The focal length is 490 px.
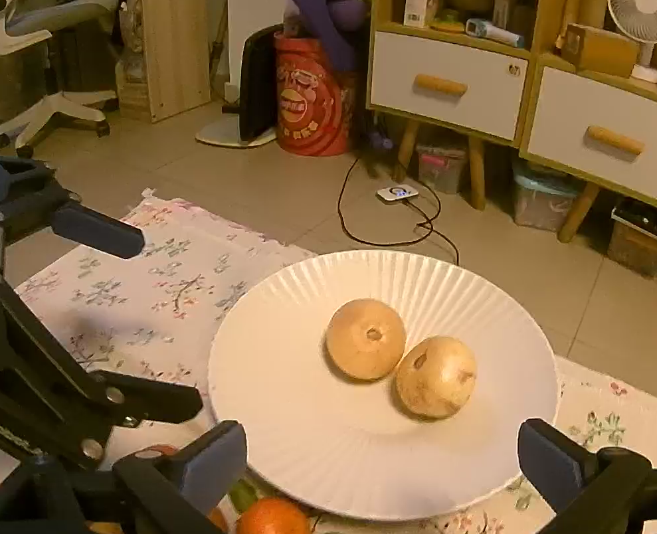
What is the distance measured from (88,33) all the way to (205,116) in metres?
0.681

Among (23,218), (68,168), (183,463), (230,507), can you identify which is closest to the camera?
(183,463)

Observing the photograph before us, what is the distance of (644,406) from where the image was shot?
0.949ft

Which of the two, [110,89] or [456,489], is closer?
[456,489]

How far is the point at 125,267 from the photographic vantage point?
0.422m

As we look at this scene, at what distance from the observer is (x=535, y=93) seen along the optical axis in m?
0.903

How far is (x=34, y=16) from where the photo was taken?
1.310 meters

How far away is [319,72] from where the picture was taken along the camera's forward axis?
1.249 meters

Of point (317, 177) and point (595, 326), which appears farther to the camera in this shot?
point (317, 177)

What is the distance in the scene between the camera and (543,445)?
0.338 ft

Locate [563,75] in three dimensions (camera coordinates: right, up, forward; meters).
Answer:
(0.450, 0.390, 0.845)

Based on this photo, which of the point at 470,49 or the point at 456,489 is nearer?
the point at 456,489

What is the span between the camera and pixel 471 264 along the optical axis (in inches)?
38.91

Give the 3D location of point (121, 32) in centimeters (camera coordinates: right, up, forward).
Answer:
(-75.2, 84.3, 151.8)

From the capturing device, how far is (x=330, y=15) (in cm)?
113.2

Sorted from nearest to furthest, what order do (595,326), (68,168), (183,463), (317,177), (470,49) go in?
(183,463) → (595,326) → (470,49) → (317,177) → (68,168)

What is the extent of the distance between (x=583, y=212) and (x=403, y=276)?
82.5 centimetres

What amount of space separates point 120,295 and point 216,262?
0.294 ft

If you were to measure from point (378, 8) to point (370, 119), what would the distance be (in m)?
0.310

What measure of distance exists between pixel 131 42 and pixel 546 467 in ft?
6.044

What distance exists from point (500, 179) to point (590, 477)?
3.855ft

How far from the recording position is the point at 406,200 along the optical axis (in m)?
1.176

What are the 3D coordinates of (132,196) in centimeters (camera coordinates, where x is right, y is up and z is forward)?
(-52.7, 19.5, 124.7)
